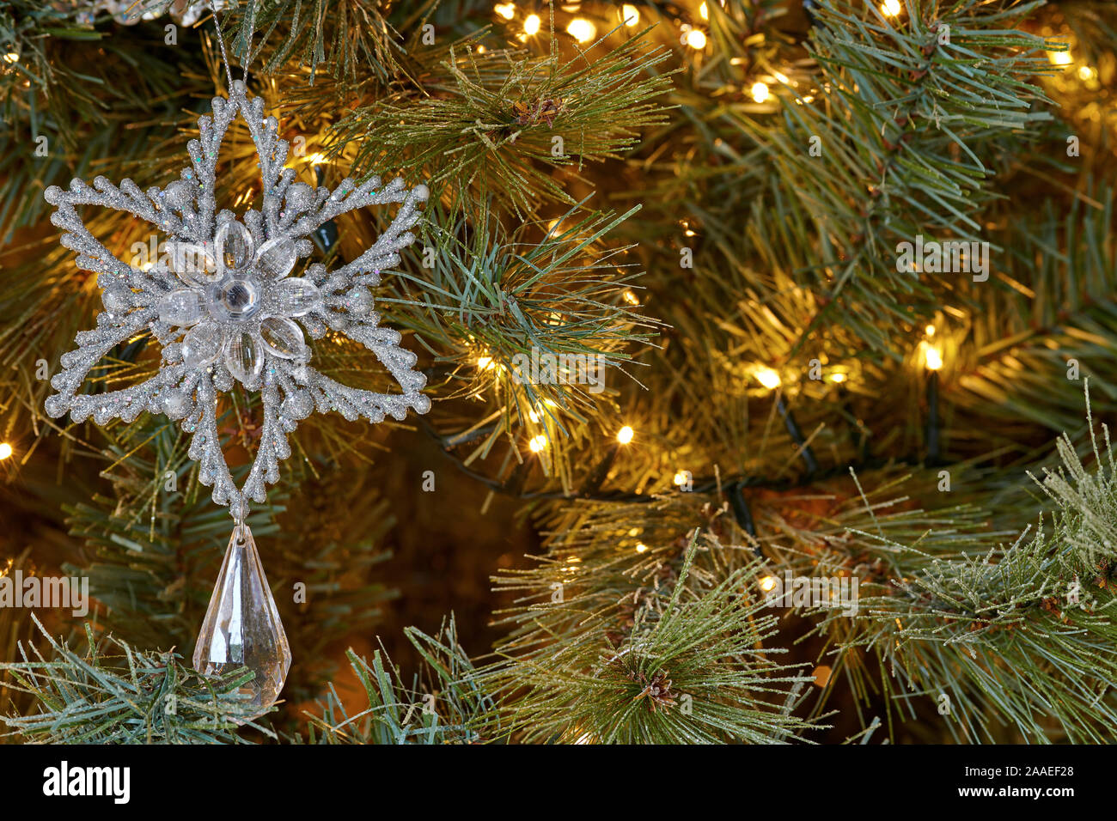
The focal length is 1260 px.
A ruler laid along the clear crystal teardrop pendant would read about 0.045 m.
